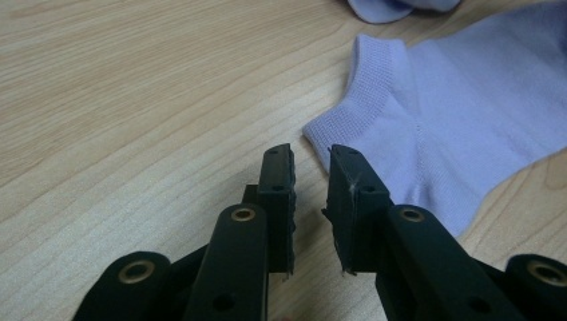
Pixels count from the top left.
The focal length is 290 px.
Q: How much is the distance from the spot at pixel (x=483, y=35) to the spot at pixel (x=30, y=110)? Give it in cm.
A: Around 23.7 centimetres.
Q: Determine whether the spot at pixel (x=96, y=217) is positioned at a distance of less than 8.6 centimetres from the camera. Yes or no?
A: no
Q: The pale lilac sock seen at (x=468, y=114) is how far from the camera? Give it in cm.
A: Depth: 14.2 centimetres.
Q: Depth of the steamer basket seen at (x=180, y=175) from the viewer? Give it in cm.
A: I can't spot any steamer basket.
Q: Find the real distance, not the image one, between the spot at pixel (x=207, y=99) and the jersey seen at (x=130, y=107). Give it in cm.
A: I don't see any jersey in this image.
